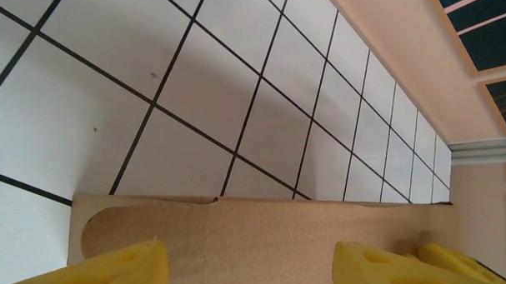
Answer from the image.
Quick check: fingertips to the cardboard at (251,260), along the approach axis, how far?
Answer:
3.5 cm along the approach axis.
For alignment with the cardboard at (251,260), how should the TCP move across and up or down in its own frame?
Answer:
Shift 0.1 cm to the right and 3.9 cm down.
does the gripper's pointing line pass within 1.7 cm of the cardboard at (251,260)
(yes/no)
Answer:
No
